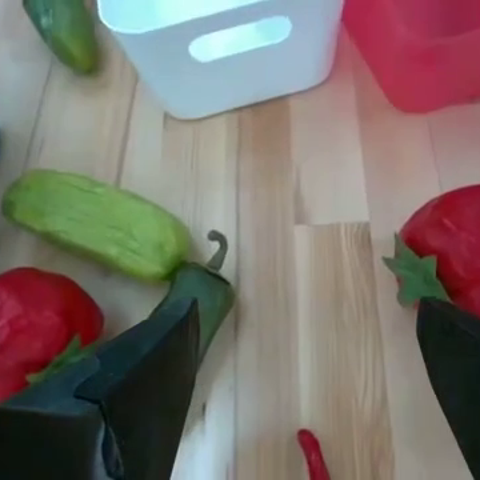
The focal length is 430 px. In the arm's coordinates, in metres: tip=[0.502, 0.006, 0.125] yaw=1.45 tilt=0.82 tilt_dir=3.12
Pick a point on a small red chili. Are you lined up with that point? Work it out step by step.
Small red chili: at (311, 448)
Spot straight below the gripper: (315, 390)
Gap right in the picture ≈ -0.003 m
Gap up in the picture ≈ -0.028 m
Picture right, in the arm's axes = (cos(yaw), sin(yaw)) = (cos(1.45), sin(1.45)) = (0.121, 0.993)
Picture up, in the arm's axes = (-sin(yaw), cos(yaw)) = (-0.993, 0.121)
Move = gap right * picture right + gap up * picture up = -0.003 * (0.121, 0.993) + (-0.028) * (-0.993, 0.121) = (0.027, -0.006) m
Target = tip + move = (0.502, 0.006) + (0.027, -0.006) = (0.529, 0.000) m
Distance to move = sqrt(0.027^2 + (-0.006)^2) = 0.028 m
Lined up (within 0.02 m)? 0.028 >= 0.02, so no
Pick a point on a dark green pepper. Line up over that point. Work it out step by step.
Dark green pepper: at (199, 284)
Spot straight below the gripper: (315, 390)
Gap right in the picture ≈ -0.055 m
Gap up in the picture ≈ 0.046 m
Picture right, in the arm's axes = (cos(yaw), sin(yaw)) = (cos(1.45), sin(1.45)) = (0.121, 0.993)
Picture up, in the arm's axes = (-sin(yaw), cos(yaw)) = (-0.993, 0.121)
Move = gap right * picture right + gap up * picture up = -0.055 * (0.121, 0.993) + 0.046 * (-0.993, 0.121) = (-0.052, -0.049) m
Target = tip + move = (0.502, 0.006) + (-0.052, -0.049) = (0.450, -0.043) m
Distance to move = sqrt((-0.052)^2 + (-0.049)^2) = 0.071 m
Lined up to begin with (within 0.02 m)? 0.071 >= 0.02, so no
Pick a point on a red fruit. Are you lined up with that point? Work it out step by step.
Red fruit: at (20, 319)
Spot straight below the gripper: (315, 390)
Gap right in the picture ≈ -0.127 m
Gap up in the picture ≈ 0.023 m
Picture right, in the arm's axes = (cos(yaw), sin(yaw)) = (cos(1.45), sin(1.45)) = (0.121, 0.993)
Picture up, in the arm's axes = (-sin(yaw), cos(yaw)) = (-0.993, 0.121)
Move = gap right * picture right + gap up * picture up = -0.127 * (0.121, 0.993) + 0.023 * (-0.993, 0.121) = (-0.038, -0.123) m
Target = tip + move = (0.502, 0.006) + (-0.038, -0.123) = (0.464, -0.117) m
Distance to move = sqrt((-0.038)^2 + (-0.123)^2) = 0.129 m
Lined up (within 0.02 m)? 0.129 >= 0.02, so no
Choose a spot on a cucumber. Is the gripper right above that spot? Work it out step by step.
Cucumber: at (92, 218)
Spot straight below the gripper: (315, 390)
Gap right in the picture ≈ -0.113 m
Gap up in the picture ≈ 0.081 m
Picture right, in the arm's axes = (cos(yaw), sin(yaw)) = (cos(1.45), sin(1.45)) = (0.121, 0.993)
Picture up, in the arm's axes = (-sin(yaw), cos(yaw)) = (-0.993, 0.121)
Move = gap right * picture right + gap up * picture up = -0.113 * (0.121, 0.993) + 0.081 * (-0.993, 0.121) = (-0.094, -0.102) m
Target = tip + move = (0.502, 0.006) + (-0.094, -0.102) = (0.408, -0.096) m
Distance to move = sqrt((-0.094)^2 + (-0.102)^2) = 0.139 m
Lined up (within 0.02 m)? 0.139 >= 0.02, so no
